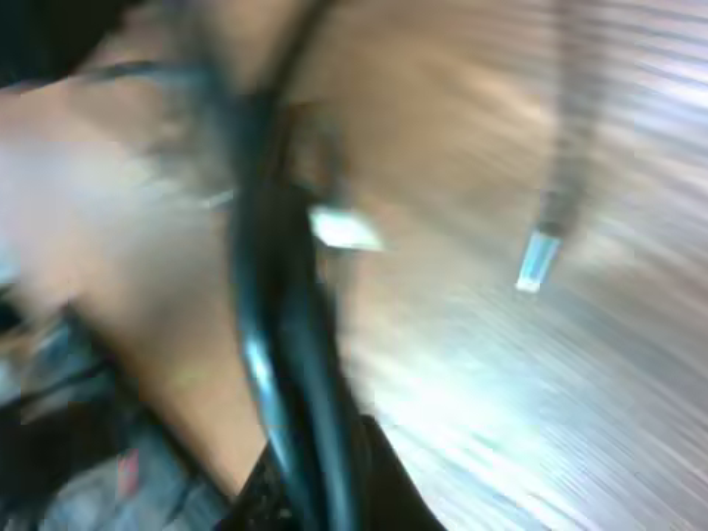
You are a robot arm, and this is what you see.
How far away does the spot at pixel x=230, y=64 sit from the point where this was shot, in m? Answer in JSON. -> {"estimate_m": 0.33}
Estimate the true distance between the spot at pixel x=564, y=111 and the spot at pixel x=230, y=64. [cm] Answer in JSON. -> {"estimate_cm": 22}
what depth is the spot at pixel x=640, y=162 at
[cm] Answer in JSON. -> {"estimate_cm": 20}
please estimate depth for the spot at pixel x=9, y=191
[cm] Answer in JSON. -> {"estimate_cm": 57}
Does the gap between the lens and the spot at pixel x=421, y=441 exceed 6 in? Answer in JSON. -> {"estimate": true}
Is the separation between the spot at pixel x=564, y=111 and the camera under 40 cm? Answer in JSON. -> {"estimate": true}
